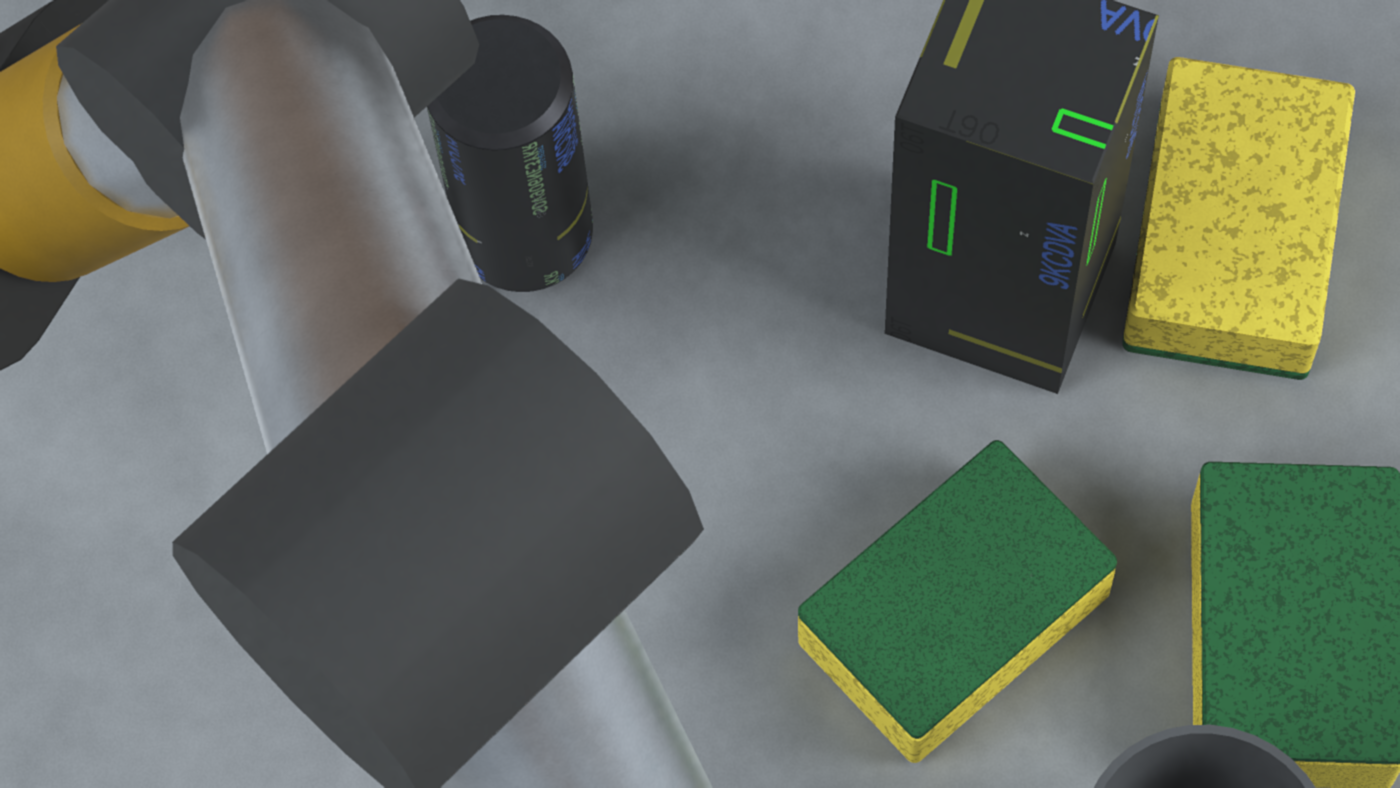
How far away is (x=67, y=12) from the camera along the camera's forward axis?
43.97 inches

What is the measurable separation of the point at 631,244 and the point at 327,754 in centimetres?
23.1

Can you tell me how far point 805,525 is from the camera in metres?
1.349

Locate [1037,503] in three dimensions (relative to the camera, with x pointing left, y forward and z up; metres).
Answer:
(-0.122, 1.310, -0.040)

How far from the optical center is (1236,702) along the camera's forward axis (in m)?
1.278

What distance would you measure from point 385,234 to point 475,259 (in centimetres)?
53.5

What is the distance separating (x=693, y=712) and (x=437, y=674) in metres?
0.588

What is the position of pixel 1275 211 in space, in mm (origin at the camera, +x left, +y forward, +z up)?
(-215, 1350, 68)

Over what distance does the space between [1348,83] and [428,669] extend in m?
0.760

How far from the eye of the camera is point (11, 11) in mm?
1440

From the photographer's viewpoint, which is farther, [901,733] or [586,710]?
[901,733]

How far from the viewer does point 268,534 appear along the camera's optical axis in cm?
74.2

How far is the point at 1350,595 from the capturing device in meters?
1.292

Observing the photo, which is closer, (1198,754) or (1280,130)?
(1198,754)

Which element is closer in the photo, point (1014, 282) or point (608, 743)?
point (608, 743)

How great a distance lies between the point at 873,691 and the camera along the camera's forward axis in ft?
4.218

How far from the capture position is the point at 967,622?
1.294 metres
